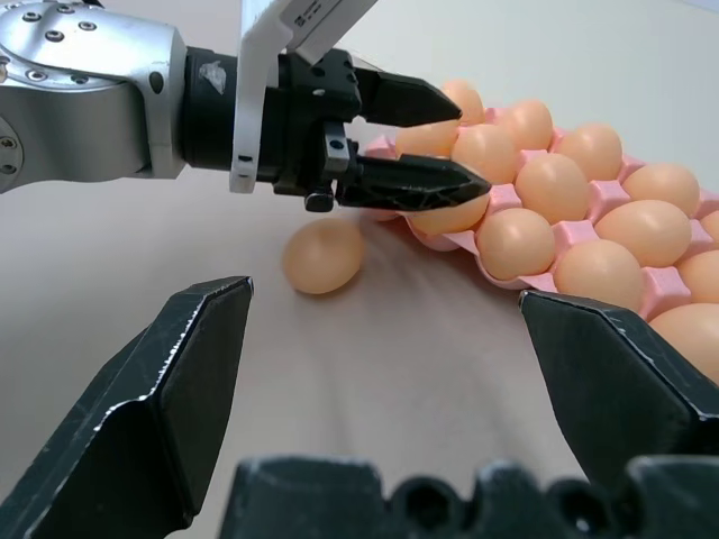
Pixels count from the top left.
1 in wide hole, the loose egg pass or not
=> No
How far off is the carton from the loose egg? Round it.
=> 7 in
How far is the loose egg from where the picture was taken? Round it.
=> 10 in
Camera distance of the carton? Round it.
=> 9 in
